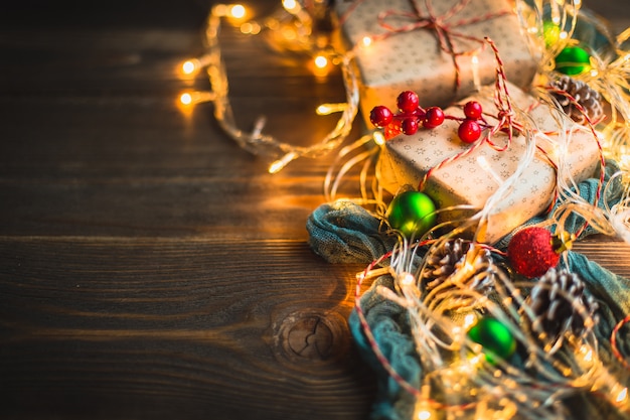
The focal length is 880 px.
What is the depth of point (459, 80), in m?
0.635
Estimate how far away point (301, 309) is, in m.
0.568
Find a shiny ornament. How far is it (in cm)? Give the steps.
Location: (533, 251)
Opposite edges: (507, 257), (565, 244)
Apparent size = √((565 − 507)² + (257 − 244)²) = 59 px
Actual size ≈ 3.6 cm
Depth = focal length × actual size / apparent size = 880 × 3.6 / 59 = 53.7 cm
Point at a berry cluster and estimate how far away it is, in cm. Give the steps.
Location: (426, 118)
Opposite edges: (369, 114), (486, 124)
Apparent size = √((486 − 369)² + (124 − 114)²) = 117 px
Actual size ≈ 7.8 cm
Depth = focal length × actual size / apparent size = 880 × 7.8 / 117 = 58.7 cm
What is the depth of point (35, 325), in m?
0.563
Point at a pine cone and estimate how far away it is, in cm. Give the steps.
Location: (560, 304)
Opposite edges: (559, 270), (560, 335)
Apparent size = √((560 − 559)² + (335 − 270)²) = 65 px
Actual size ≈ 3.8 cm
Depth = focal length × actual size / apparent size = 880 × 3.8 / 65 = 51.4 cm
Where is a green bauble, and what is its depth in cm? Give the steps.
Location: (412, 214)
Opposite edges: (387, 210), (435, 218)
Apparent size = √((435 − 387)² + (218 − 210)²) = 49 px
Actual size ≈ 3.0 cm
Depth = focal length × actual size / apparent size = 880 × 3.0 / 49 = 53.9 cm
